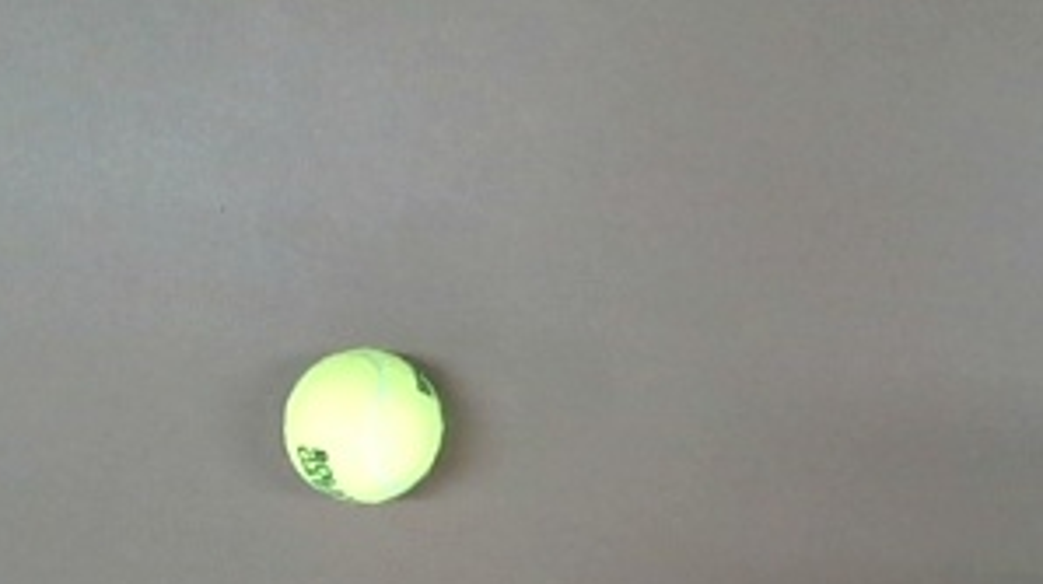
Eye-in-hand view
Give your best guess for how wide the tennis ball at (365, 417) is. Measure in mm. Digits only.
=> 67
